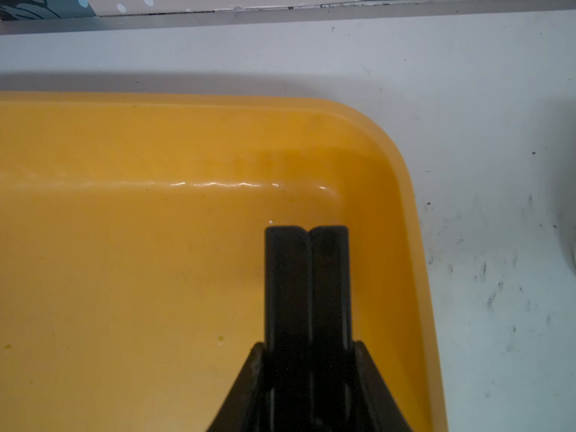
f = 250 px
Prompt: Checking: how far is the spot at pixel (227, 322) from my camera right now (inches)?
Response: 6.8 in

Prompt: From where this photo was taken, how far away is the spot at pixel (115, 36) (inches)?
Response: 9.4 in

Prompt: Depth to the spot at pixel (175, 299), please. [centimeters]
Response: 17.7 cm

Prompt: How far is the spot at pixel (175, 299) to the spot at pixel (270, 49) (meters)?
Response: 0.212 m

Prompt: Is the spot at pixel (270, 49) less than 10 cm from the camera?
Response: No

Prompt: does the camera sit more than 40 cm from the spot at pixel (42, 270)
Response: No

